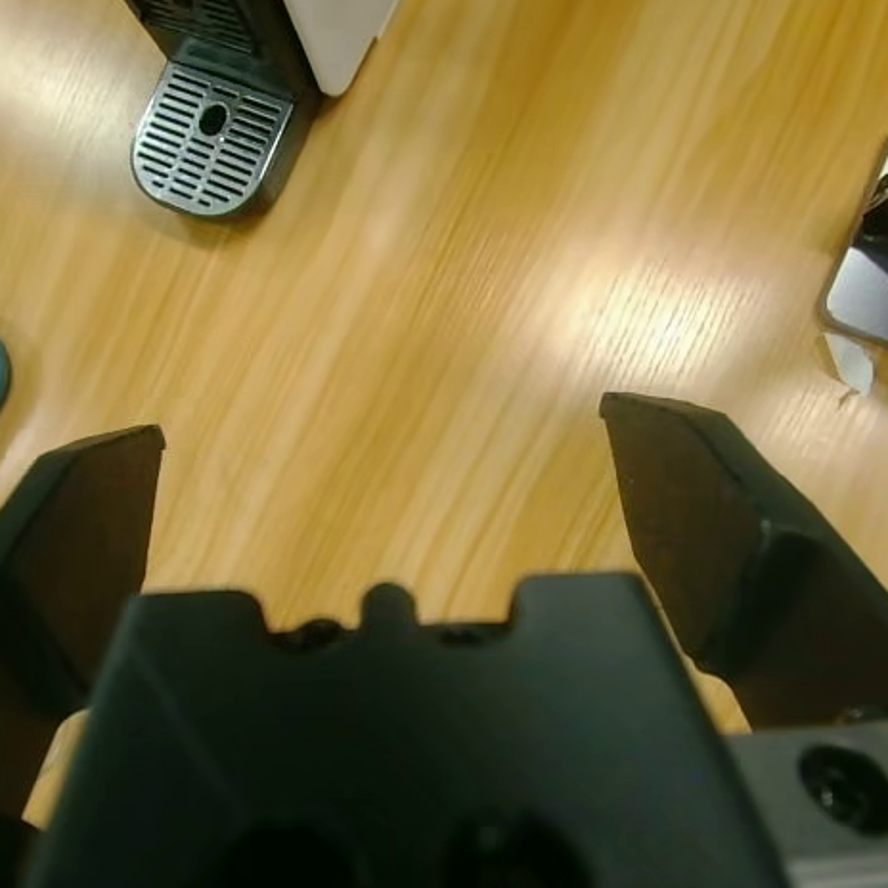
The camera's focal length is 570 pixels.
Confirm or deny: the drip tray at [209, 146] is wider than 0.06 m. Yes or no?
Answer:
yes
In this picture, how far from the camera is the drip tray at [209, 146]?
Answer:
31.2 cm
